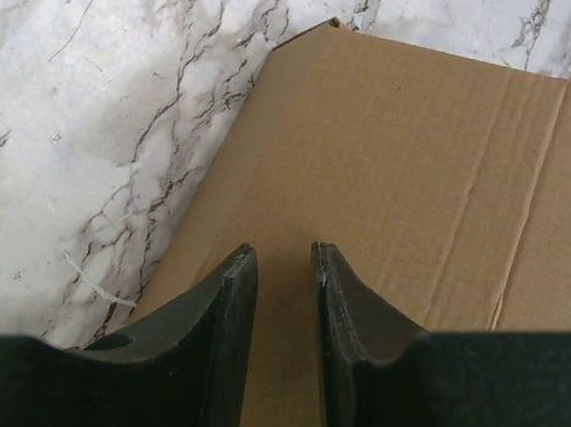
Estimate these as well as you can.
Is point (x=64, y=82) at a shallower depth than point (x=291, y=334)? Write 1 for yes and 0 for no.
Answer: 0
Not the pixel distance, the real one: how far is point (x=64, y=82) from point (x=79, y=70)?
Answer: 0.7 cm.
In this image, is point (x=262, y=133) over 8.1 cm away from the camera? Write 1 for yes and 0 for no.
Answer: 1
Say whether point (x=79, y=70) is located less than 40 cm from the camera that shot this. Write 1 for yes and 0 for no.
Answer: 1
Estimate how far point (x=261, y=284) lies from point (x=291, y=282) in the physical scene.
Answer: 1.0 cm.
